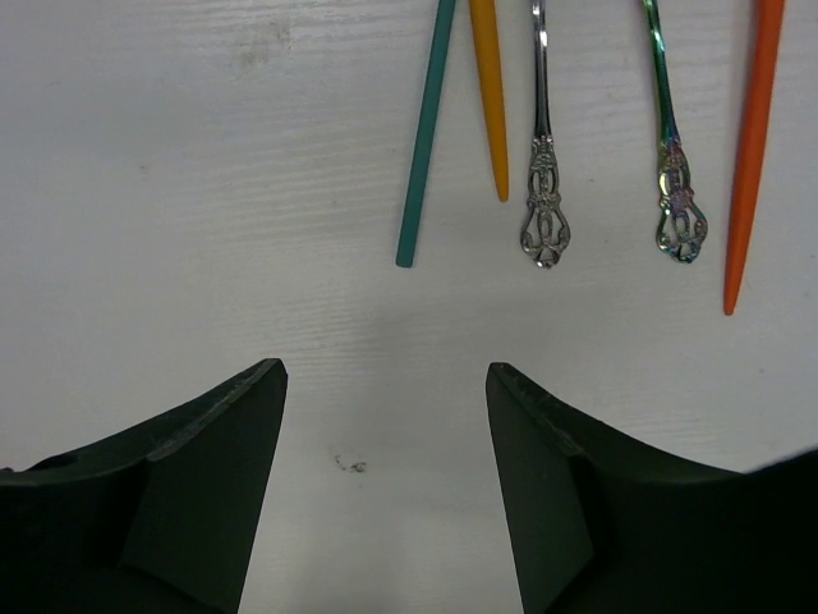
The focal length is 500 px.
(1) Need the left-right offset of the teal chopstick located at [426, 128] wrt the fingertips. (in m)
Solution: Right: 0.013 m.
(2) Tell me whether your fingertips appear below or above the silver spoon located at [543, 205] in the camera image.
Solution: Below.
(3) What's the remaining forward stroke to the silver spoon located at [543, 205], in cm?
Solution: 7.9 cm.
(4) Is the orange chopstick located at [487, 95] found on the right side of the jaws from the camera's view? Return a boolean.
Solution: True
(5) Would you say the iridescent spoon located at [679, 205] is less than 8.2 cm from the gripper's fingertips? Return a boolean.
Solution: False
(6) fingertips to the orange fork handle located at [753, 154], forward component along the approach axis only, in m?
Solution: 0.087 m.
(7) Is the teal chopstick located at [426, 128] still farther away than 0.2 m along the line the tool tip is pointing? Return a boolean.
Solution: False
